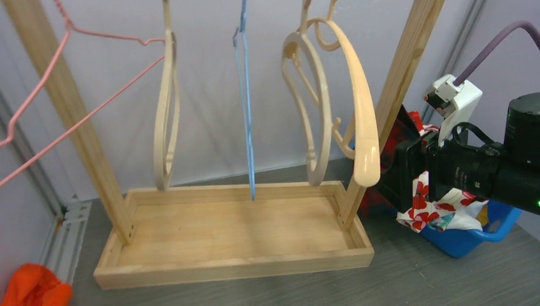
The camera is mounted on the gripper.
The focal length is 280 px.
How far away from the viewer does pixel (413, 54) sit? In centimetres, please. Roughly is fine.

I'd say 30 centimetres.

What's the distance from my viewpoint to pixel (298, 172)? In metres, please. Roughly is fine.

The depth is 0.61 metres.

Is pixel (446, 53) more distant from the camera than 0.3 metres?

Yep.

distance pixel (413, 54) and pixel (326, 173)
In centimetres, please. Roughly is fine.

That's roughly 35 centimetres.

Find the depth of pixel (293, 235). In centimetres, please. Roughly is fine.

Somewhere near 50 centimetres.

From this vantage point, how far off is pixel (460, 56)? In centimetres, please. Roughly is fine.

Pixel (460, 56) sits about 60 centimetres away.

